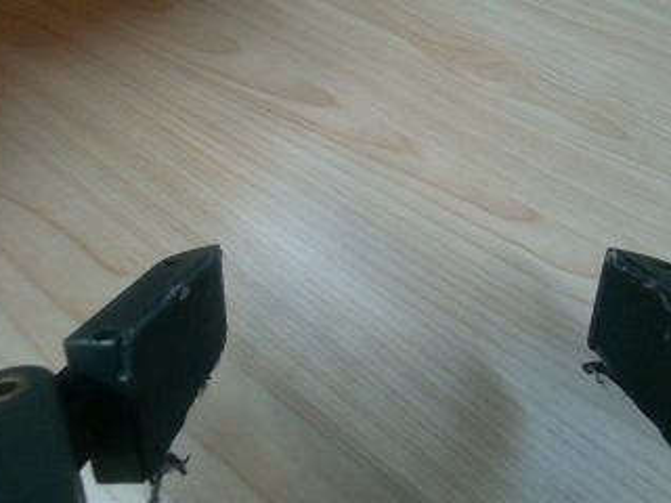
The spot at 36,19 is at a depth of 18.6 centimeters.
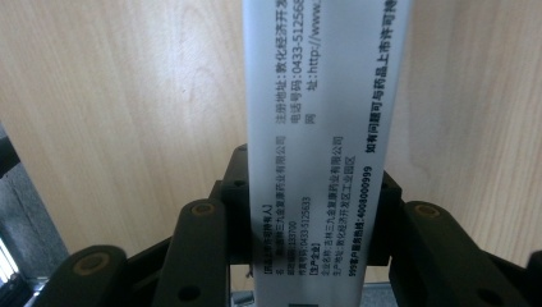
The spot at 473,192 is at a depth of 17.5 centimeters.
